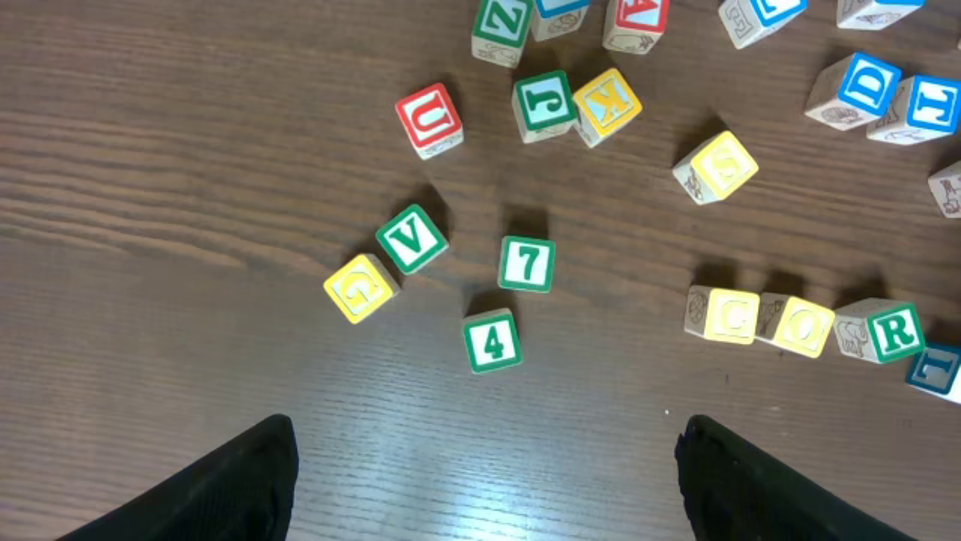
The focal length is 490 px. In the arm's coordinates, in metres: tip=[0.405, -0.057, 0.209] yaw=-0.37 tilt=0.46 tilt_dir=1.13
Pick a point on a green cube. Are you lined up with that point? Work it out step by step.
Green cube: pixel (412, 239)
Going straight down, the gripper lands at: (470, 330)
Offset right in the picture ~ -0.034 m
Offset up in the picture ~ 0.051 m
Picture right, in the arm's axes = (cos(yaw), sin(yaw)) = (cos(-0.37), sin(-0.37)) = (0.932, -0.362)
Picture up, in the arm's axes = (-sin(yaw), cos(yaw)) = (0.362, 0.932)
Move = offset right * picture right + offset up * picture up = -0.034 * (0.932, -0.362) + 0.051 * (0.362, 0.932) = (-0.013, 0.060) m
Target = tip + move = (0.405, -0.057) + (-0.013, 0.060) = (0.392, 0.003) m
Length of the move = sqrt((-0.013)**2 + 0.060**2) = 0.061 m
Lined up (within 0.02 m)? 0.061 >= 0.02, so no
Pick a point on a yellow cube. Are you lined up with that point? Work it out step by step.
Yellow cube: pixel (362, 286)
Going straight down, the gripper lands at: (470, 330)
Offset right in the picture ~ -0.062 m
Offset up in the picture ~ 0.024 m
Picture right, in the arm's axes = (cos(yaw), sin(yaw)) = (cos(-0.37), sin(-0.37)) = (0.932, -0.362)
Picture up, in the arm's axes = (-sin(yaw), cos(yaw)) = (0.362, 0.932)
Move = offset right * picture right + offset up * picture up = -0.062 * (0.932, -0.362) + 0.024 * (0.362, 0.932) = (-0.049, 0.045) m
Target = tip + move = (0.405, -0.057) + (-0.049, 0.045) = (0.356, -0.012) m
Length of the move = sqrt((-0.049)**2 + 0.045**2) = 0.067 m
Lined up (within 0.02 m)? 0.067 >= 0.02, so no
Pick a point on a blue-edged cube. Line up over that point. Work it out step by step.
Blue-edged cube: pixel (852, 92)
Going straight down, the gripper lands at: (470, 330)
Offset right in the picture ~ 0.219 m
Offset up in the picture ~ 0.140 m
Picture right, in the arm's axes = (cos(yaw), sin(yaw)) = (cos(-0.37), sin(-0.37)) = (0.932, -0.362)
Picture up, in the arm's axes = (-sin(yaw), cos(yaw)) = (0.362, 0.932)
Move = offset right * picture right + offset up * picture up = 0.219 * (0.932, -0.362) + 0.140 * (0.362, 0.932) = (0.255, 0.051) m
Target = tip + move = (0.405, -0.057) + (0.255, 0.051) = (0.660, -0.006) m
Length of the move = sqrt(0.255**2 + 0.051**2) = 0.260 m
Lined up already (within 0.02 m)? 0.260 >= 0.02, so no
